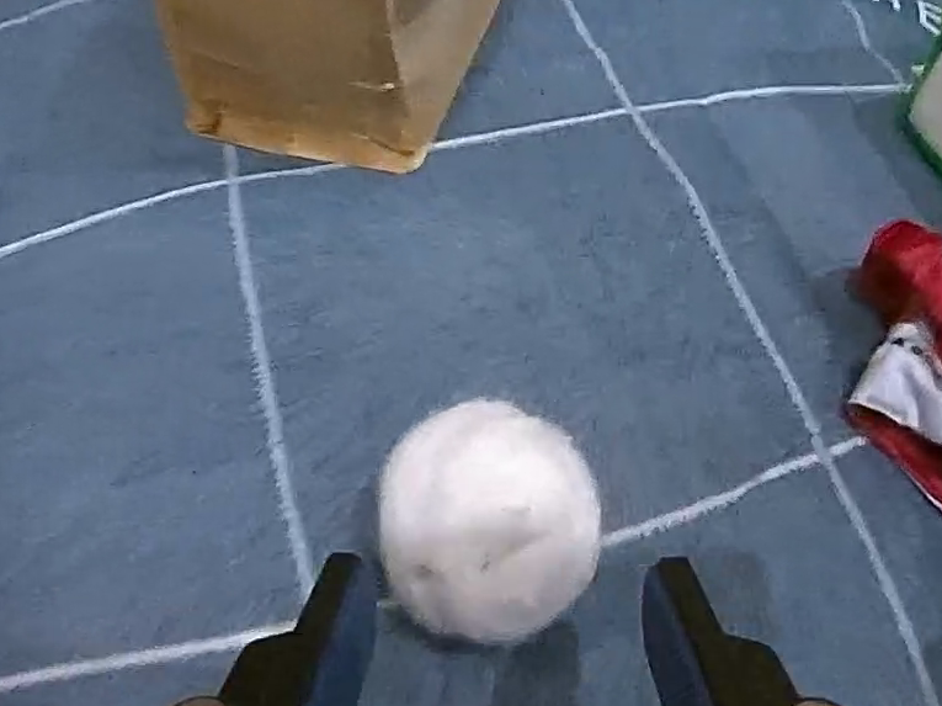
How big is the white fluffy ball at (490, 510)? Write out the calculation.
Real size ≈ 4.7 cm
Edges: (490, 401), (490, 642)
Size in the image = 642 − 401 = 241 px
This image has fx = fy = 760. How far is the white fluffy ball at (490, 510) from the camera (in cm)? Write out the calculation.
Distance = focal length × real size / size in the image = 760 × 4.7 / 241 = 14.8 cm
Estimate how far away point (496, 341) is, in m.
0.187
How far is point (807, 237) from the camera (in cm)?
21.2
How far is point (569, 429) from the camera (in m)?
0.178
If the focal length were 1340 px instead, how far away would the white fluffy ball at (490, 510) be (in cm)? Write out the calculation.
Distance = focal length × real size / size in the image = 1340 × 4.7 / 241 = 26.1 cm
